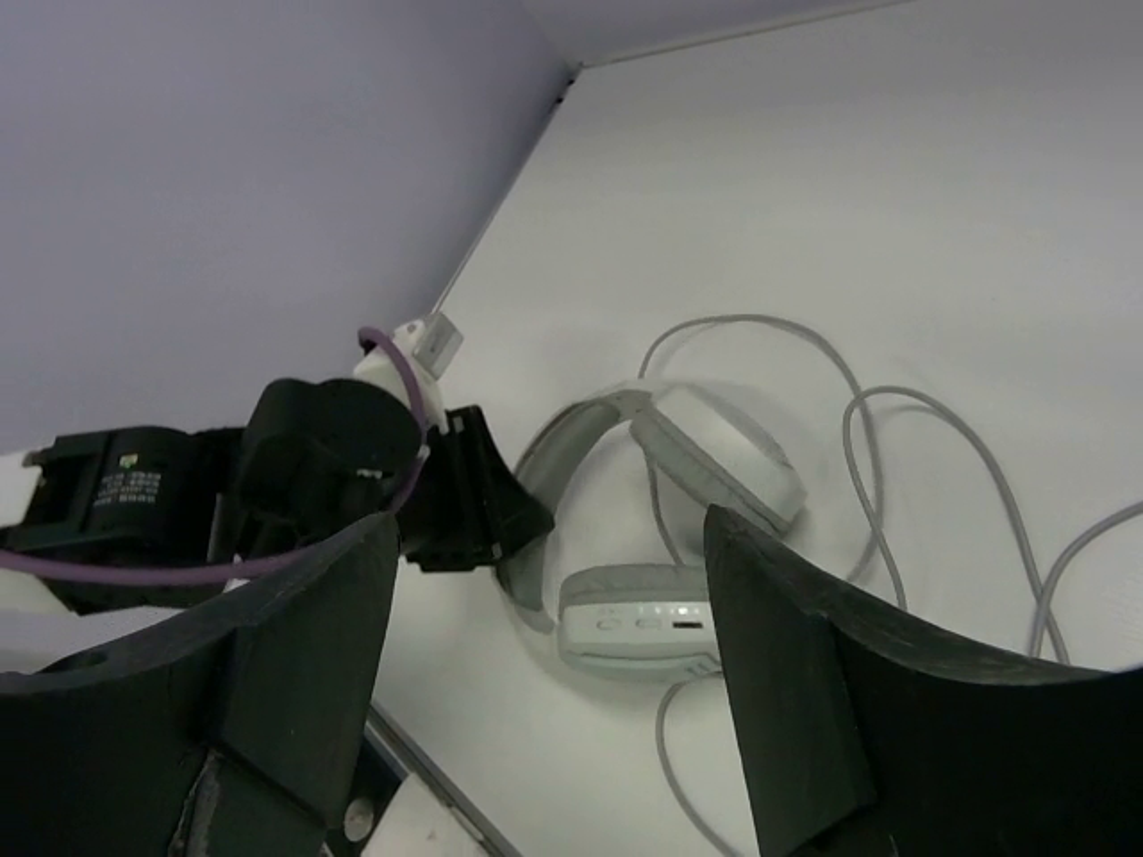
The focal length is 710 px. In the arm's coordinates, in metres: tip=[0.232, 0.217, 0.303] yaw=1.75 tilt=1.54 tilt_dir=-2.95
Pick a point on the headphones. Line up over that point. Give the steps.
Headphones: pixel (629, 620)
Going straight down, the gripper lands at: (914, 767)
Gap right in the image ≈ -0.097 m
Gap up in the image ≈ 0.069 m
Image right, in the arm's axes = (cos(yaw), sin(yaw)) = (cos(1.75), sin(1.75)) = (-0.178, 0.984)
Image up, in the arm's axes = (-sin(yaw), cos(yaw)) = (-0.984, -0.178)
Move = gap right × image right + gap up × image up = -0.097 × (-0.178, 0.984) + 0.069 × (-0.984, -0.178) = (-0.051, -0.108) m
New position = tip + move = (0.232, 0.217) + (-0.051, -0.108) = (0.181, 0.109) m
Distance to move = √((-0.051)² + (-0.108)²) = 0.119 m
Lined up already (within 0.02 m)? 0.119 ≥ 0.02, so no
